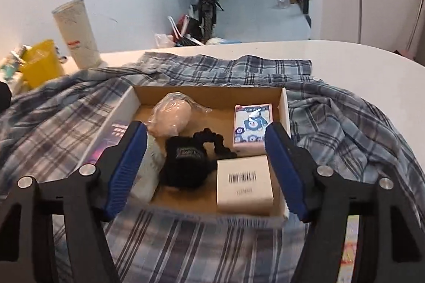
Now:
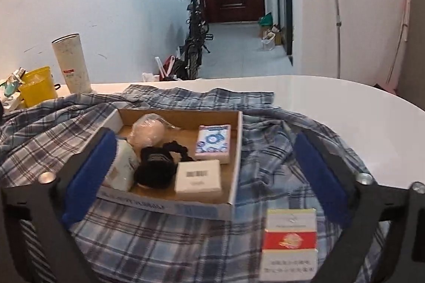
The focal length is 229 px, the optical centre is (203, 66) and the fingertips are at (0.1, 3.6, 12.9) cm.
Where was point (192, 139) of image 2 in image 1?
[226, 123]
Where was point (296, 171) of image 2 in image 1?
[350, 163]
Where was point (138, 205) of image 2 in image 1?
[168, 214]
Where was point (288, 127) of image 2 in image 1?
[336, 107]
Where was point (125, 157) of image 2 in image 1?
[148, 154]
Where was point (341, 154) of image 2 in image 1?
[395, 142]
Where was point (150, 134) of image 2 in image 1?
[175, 119]
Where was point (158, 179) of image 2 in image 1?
[190, 181]
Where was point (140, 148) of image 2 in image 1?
[164, 139]
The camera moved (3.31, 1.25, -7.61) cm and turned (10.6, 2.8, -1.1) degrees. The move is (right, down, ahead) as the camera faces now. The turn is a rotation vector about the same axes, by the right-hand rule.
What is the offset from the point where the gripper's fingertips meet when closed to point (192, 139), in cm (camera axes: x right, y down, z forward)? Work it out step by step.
In image 1: (226, 123)
Lens distortion: too large to triangulate
Estimated depth: about 37.9 cm
Right of the camera: about -1.9 cm
Down from the camera: about 12.7 cm
From the fingertips = (right, down, depth) - fingertips = (-1.9, 12.7, 37.9) - (0.1, 3.6, 12.9) = (-2.0, 9.1, 25.0) cm
Between the fingers? no
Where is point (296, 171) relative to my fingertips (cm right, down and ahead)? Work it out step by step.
In image 1: (350, 163)
Lens distortion: too large to triangulate
Estimated depth: about 26.5 cm
Right of the camera: about 12.4 cm
Down from the camera: about 14.0 cm
From the fingertips = (right, down, depth) - fingertips = (12.4, 14.0, 26.5) - (0.1, 3.6, 12.9) = (12.3, 10.4, 13.6) cm
Between the fingers? no
